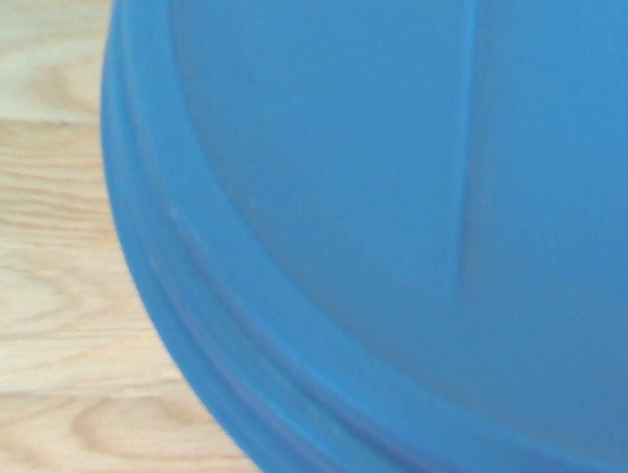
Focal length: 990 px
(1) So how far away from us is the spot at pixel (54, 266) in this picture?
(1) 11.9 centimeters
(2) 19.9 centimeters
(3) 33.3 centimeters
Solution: (3)
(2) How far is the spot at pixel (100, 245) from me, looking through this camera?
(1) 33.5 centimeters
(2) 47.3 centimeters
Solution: (1)
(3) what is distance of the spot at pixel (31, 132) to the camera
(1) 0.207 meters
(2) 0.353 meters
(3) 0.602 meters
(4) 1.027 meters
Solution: (2)
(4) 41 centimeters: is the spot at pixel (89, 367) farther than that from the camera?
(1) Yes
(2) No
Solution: (2)
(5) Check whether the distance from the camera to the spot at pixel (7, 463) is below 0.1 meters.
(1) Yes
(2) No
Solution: (2)
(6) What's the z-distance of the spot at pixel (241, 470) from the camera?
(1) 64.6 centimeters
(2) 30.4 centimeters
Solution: (2)
